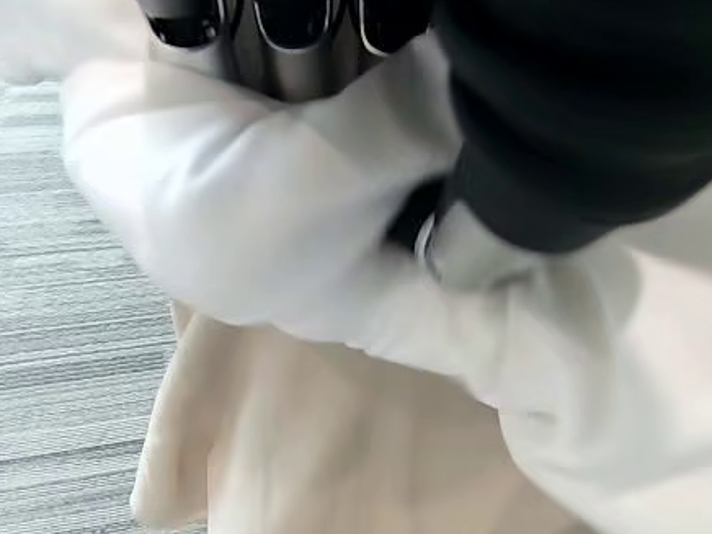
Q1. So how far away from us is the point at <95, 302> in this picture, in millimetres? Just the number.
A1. 806

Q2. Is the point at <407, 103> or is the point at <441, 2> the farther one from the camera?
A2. point at <407, 103>

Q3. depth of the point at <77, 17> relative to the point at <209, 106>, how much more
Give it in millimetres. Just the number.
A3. 37

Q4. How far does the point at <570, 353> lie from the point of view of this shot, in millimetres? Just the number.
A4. 126

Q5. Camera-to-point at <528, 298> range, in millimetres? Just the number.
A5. 127

